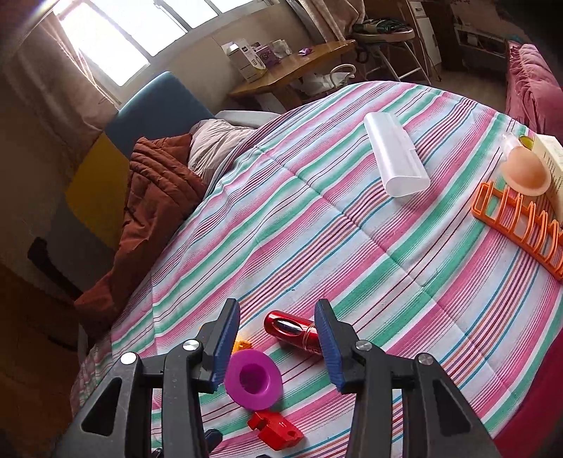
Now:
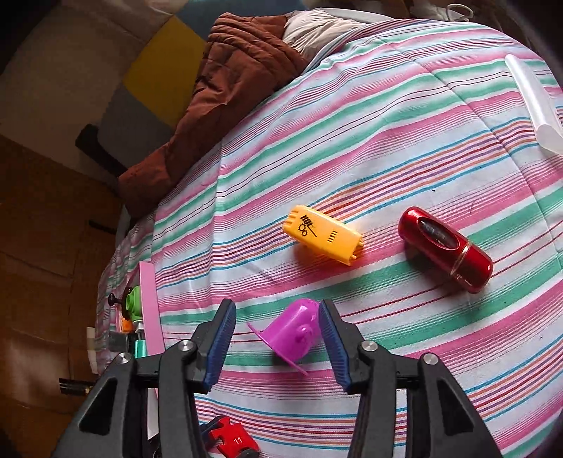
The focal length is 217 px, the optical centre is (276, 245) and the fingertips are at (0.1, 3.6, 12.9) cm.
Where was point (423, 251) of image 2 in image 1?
[283, 340]
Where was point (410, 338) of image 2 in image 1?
[290, 402]
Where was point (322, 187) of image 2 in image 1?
[220, 306]
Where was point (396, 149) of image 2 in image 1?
[264, 264]
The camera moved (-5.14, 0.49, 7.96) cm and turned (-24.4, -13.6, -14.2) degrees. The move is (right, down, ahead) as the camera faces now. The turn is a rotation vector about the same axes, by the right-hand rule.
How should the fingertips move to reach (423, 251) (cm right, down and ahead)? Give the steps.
In image 1: (283, 340)
Lens distortion: too large to triangulate
Estimated depth ≈ 11.2 cm
Right of the camera ≈ 9.1 cm
Down from the camera ≈ 0.3 cm
From the fingertips = (right, down, depth) - fingertips = (9.1, 0.3, 11.2) - (0.1, 3.6, 12.9) = (9.0, -3.3, -1.7) cm
If I closed now, would that point be between the fingertips? no
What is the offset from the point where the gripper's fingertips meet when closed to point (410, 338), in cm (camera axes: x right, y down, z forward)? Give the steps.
In image 1: (290, 402)
Lens distortion: too large to triangulate
Estimated depth ≈ 11.1 cm
Right of the camera ≈ 8.6 cm
Down from the camera ≈ 6.0 cm
From the fingertips = (right, down, depth) - fingertips = (8.6, 6.0, 11.1) - (0.1, 3.6, 12.9) = (8.5, 2.4, -1.8) cm
If I closed now, would that point be between the fingertips? no
